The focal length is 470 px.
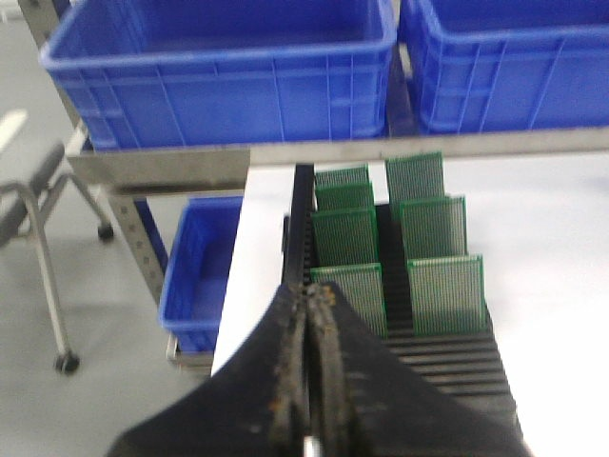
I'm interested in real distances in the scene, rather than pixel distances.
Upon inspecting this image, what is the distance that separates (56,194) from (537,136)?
121.8 centimetres

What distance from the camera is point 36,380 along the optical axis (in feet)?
4.22

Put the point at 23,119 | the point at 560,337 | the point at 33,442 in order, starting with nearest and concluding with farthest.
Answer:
the point at 560,337, the point at 23,119, the point at 33,442

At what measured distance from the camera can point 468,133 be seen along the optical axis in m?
0.63

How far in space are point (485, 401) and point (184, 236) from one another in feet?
2.70

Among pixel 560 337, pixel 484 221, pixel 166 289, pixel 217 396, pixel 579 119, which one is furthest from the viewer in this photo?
pixel 166 289

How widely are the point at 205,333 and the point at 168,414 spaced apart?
3.110ft

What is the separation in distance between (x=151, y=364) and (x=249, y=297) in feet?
3.09

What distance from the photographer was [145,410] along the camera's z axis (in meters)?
1.19

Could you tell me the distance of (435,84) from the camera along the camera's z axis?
581 mm

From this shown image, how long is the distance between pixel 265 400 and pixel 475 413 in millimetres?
29

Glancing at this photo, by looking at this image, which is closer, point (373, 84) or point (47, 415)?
point (373, 84)

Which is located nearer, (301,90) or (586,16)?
(301,90)

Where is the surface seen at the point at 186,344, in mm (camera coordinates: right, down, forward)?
(-254, 292, 1000)

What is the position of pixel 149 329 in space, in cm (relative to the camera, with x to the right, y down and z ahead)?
(-45.6, 36.0, 137.7)

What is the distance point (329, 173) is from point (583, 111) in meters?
0.36

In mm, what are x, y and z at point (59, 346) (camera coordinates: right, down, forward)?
(-659, 372, 1263)

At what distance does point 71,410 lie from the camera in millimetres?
1210

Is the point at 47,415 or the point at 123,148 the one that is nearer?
the point at 123,148

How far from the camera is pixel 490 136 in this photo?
0.62 m

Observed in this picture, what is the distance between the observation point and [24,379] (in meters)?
1.29

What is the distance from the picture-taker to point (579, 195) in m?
0.57

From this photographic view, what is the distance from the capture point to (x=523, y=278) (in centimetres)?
48.5
